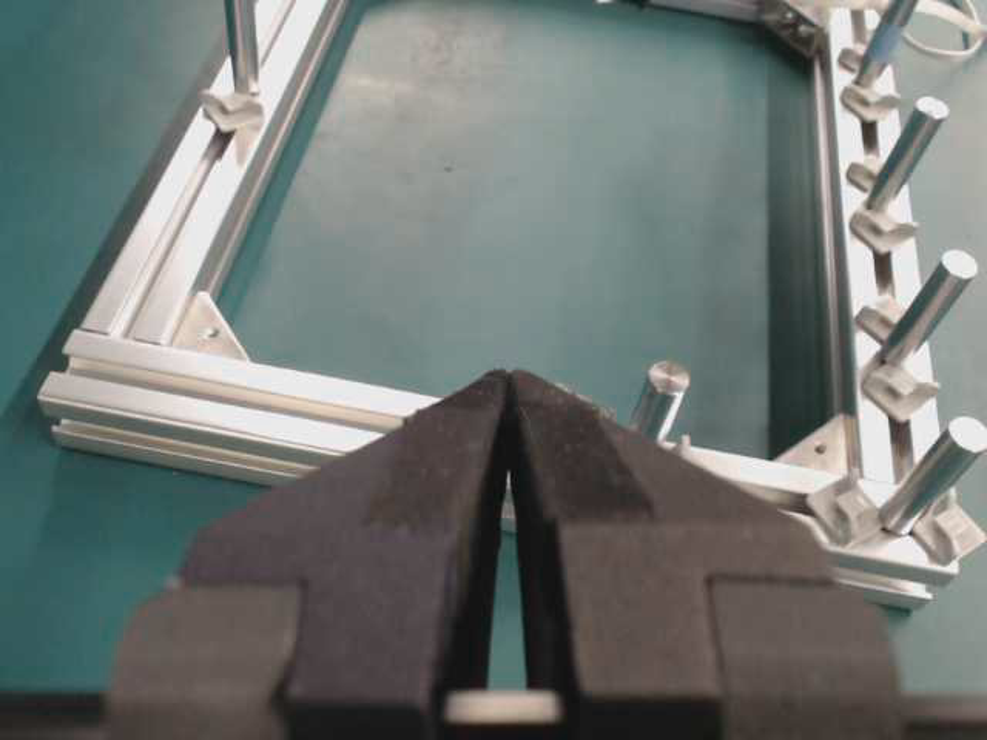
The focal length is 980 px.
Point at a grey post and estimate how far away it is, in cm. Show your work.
Position in the image: (961, 443)
Edges: (919, 463), (947, 489)
Span in the image = √((947 - 919)² + (489 - 463)²) = 38 px
Physical span ≈ 1.1 cm
Distance = focal length × physical span / span in the image = 980 × 1.1 / 38 = 28.4 cm
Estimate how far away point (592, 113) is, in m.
0.48
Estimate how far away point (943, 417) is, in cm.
38.4
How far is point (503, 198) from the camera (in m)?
0.43
